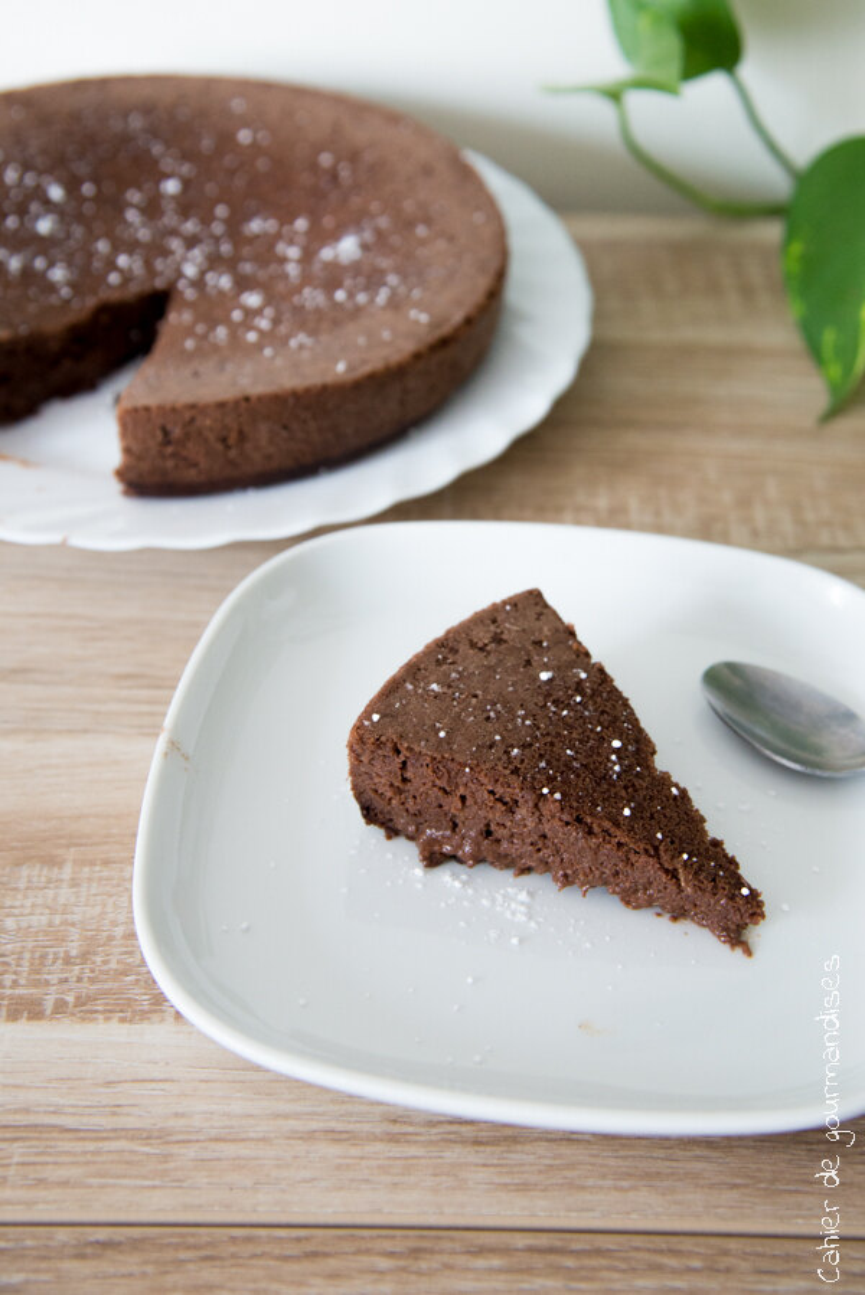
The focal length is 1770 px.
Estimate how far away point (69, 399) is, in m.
0.567
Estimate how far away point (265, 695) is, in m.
0.454
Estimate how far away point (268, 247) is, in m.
0.568
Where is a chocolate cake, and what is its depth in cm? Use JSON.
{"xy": [539, 771], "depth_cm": 41.7}
